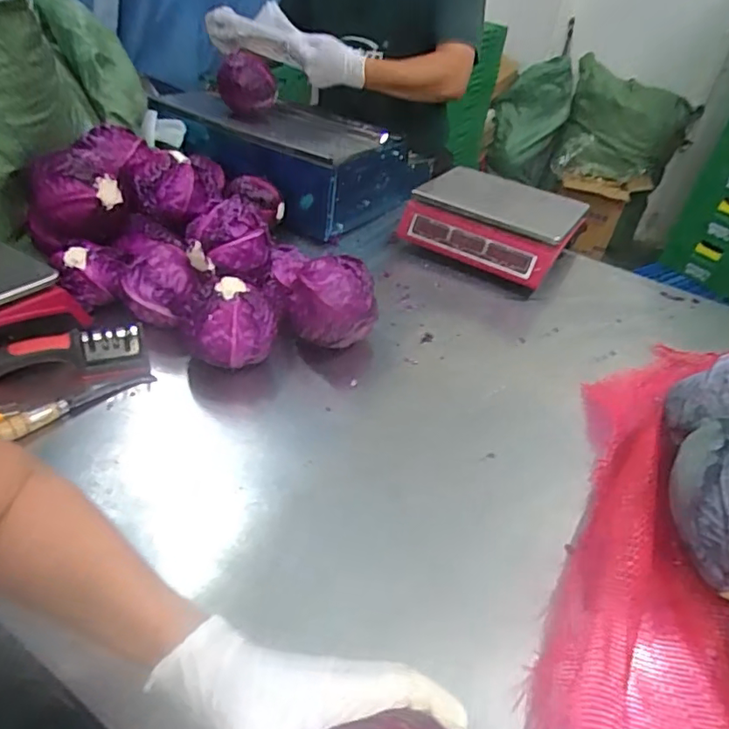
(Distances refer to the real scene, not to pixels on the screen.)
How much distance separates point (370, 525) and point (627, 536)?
0.823 feet

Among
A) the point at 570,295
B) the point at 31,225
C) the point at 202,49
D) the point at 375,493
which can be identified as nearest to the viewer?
the point at 375,493

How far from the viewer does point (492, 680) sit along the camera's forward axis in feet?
1.531

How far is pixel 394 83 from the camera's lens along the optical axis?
1127mm

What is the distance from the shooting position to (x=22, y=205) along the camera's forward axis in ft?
2.557

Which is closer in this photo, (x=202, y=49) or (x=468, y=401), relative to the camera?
(x=468, y=401)

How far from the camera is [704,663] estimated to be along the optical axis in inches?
19.55

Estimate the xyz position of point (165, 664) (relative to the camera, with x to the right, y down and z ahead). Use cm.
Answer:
(-11.2, 16.9, 30.9)

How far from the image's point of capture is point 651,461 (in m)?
0.592

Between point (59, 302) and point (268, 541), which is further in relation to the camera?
point (59, 302)

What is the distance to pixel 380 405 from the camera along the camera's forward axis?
720 millimetres

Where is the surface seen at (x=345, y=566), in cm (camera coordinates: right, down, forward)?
(-1.8, 20.0, 54.3)

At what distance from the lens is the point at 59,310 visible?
68.0 centimetres

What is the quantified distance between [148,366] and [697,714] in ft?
2.202

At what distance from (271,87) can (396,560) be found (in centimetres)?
93.6

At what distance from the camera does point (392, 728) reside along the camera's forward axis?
31.2 centimetres

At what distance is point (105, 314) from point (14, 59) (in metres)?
0.316

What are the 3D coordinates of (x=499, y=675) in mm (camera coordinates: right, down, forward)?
(115, 266, 470)

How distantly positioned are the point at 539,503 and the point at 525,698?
210 millimetres

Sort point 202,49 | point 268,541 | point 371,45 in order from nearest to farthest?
point 268,541 → point 371,45 → point 202,49

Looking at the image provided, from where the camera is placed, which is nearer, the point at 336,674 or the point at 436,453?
the point at 336,674

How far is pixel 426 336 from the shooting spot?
2.810 feet

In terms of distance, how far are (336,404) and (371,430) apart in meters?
0.060
